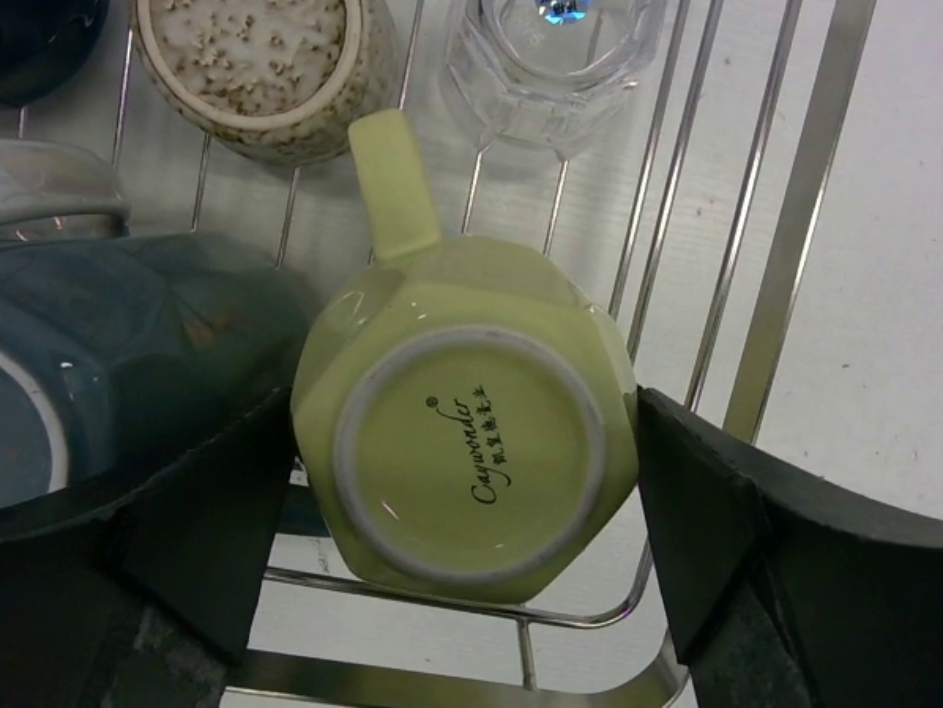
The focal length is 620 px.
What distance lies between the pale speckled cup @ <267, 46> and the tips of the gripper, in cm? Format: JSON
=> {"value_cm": 11.5}
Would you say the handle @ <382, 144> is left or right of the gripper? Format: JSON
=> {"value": "left"}
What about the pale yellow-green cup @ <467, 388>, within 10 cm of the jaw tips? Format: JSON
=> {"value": true}
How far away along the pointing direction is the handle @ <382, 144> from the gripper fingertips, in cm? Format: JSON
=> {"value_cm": 4.3}
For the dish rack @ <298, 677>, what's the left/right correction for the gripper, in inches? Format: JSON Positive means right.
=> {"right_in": -1.5}
